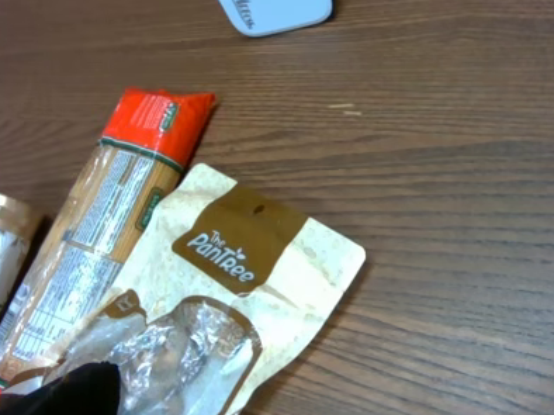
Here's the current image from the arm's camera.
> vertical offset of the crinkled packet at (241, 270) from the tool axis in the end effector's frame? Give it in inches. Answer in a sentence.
The gripper's vertical error to the crinkled packet at (241, 270), expressed in its own frame, is 2.8 in down.
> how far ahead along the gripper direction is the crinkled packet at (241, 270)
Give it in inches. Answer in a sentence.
The fingertips would draw level with the crinkled packet at (241, 270) after a forward move of 6.6 in.
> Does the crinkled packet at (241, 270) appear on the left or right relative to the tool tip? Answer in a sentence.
Compared with the jaws, the crinkled packet at (241, 270) is off to the left.
